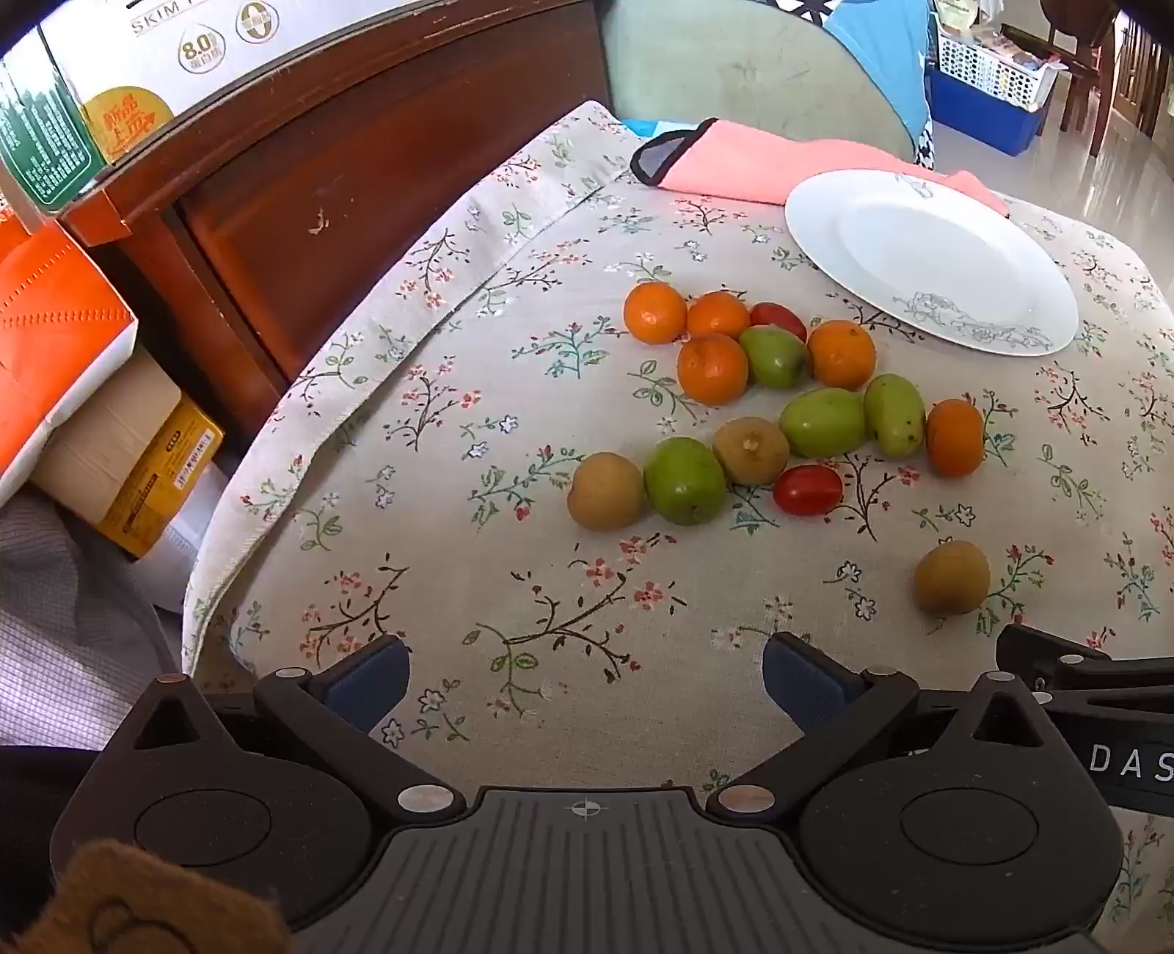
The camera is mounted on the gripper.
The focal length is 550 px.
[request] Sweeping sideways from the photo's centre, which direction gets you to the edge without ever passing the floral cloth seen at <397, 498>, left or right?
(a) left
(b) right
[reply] (b)
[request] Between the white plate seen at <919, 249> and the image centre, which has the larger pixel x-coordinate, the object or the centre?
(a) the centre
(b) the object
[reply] (b)
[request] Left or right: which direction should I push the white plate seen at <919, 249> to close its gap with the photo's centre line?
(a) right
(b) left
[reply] (b)
